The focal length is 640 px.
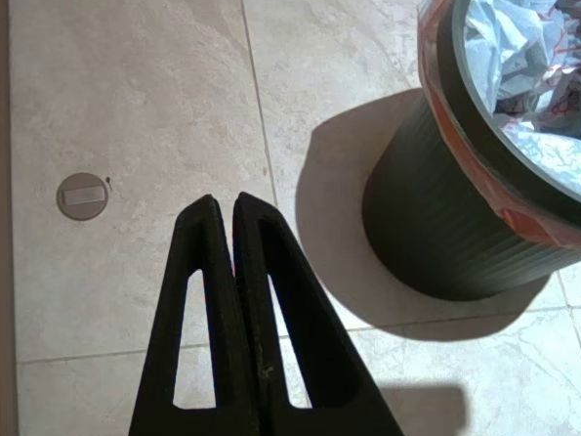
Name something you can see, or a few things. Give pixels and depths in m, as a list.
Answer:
- black bin (444, 228): 0.588 m

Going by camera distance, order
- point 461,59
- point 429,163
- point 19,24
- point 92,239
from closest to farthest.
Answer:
1. point 461,59
2. point 429,163
3. point 92,239
4. point 19,24

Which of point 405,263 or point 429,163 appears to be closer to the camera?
point 429,163

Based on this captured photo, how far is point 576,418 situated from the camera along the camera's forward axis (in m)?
0.713

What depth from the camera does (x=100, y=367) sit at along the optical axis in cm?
62.5

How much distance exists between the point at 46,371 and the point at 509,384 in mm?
485

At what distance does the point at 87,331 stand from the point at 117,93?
11.95 inches

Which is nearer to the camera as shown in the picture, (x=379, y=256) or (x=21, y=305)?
(x=21, y=305)

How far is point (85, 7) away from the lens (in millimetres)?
810

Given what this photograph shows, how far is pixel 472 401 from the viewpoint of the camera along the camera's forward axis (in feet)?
2.289

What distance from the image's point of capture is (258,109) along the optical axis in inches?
31.41

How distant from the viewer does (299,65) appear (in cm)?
83.9

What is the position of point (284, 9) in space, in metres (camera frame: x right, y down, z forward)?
(-0.013, -0.280, 0.875)

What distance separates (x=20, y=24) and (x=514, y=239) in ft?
2.065

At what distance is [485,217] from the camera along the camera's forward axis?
20.91 inches

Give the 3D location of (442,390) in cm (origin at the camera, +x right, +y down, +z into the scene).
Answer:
(15.4, 18.1, 69.6)

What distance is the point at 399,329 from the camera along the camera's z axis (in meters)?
0.713

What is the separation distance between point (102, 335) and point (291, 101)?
1.230 ft
